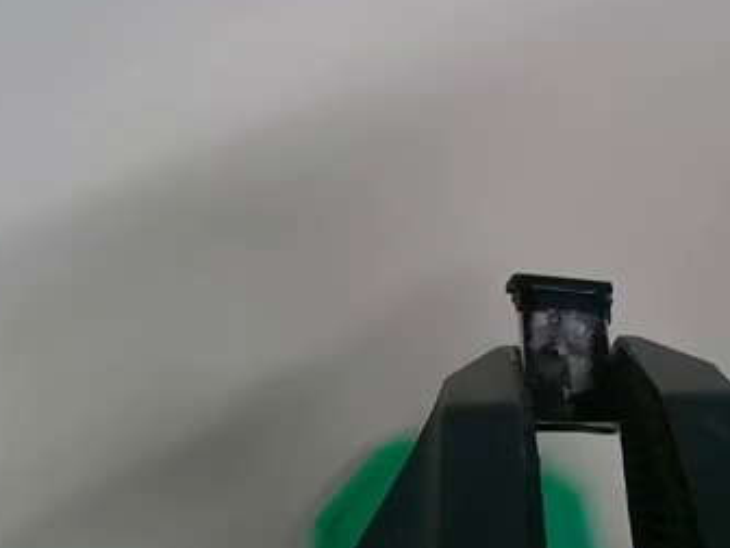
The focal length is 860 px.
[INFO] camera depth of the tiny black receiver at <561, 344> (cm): 10
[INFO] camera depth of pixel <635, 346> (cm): 9
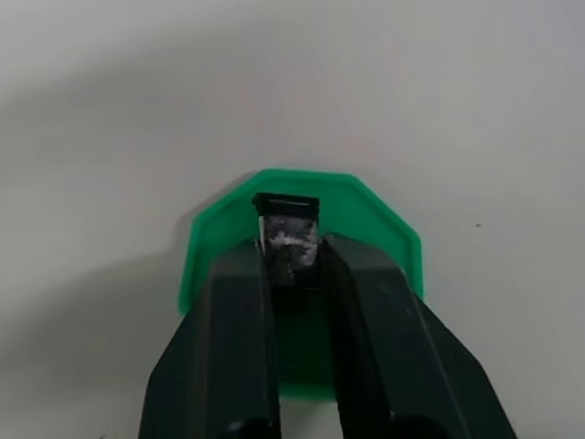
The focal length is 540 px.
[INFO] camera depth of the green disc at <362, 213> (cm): 12
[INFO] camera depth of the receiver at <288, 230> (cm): 10
